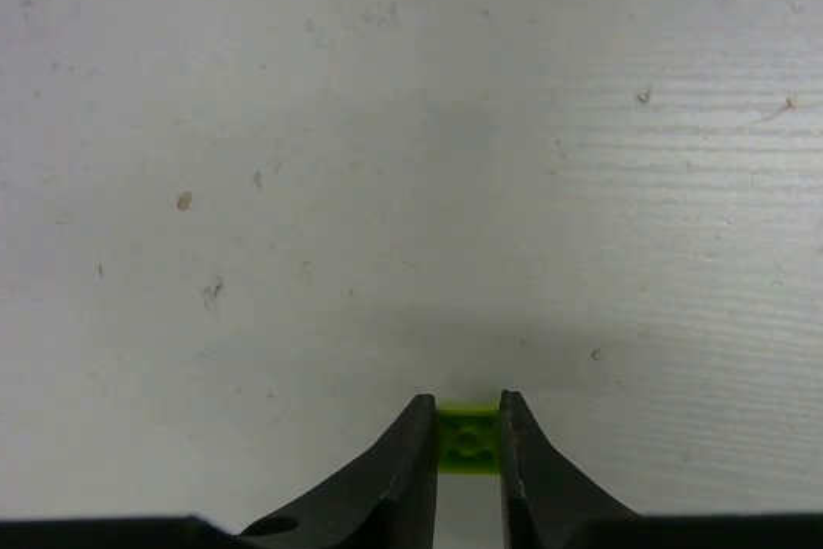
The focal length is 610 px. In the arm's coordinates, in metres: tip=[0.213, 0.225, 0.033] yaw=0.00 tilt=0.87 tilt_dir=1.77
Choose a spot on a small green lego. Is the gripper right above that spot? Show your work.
Small green lego: pixel (466, 427)
Spot straight below the gripper: (470, 406)
Gap right in the image: about 0.000 m
Gap up in the image: about -0.005 m
Image right, in the arm's axes = (cos(yaw), sin(yaw)) = (cos(0.00), sin(0.00)) = (1.000, 0.000)
Image up, in the arm's axes = (-sin(yaw), cos(yaw)) = (0.000, 1.000)
Move = gap right * image right + gap up * image up = 0.000 * (1.000, 0.000) + (-0.005) * (0.000, 1.000) = (0.000, -0.005) m
New position = tip + move = (0.213, 0.225) + (0.000, -0.005) = (0.213, 0.220) m
Length of the move = sqrt(0.000^2 + (-0.005)^2) = 0.005 m
Lined up (within 0.02 m)? 0.005 < 0.02, so yes
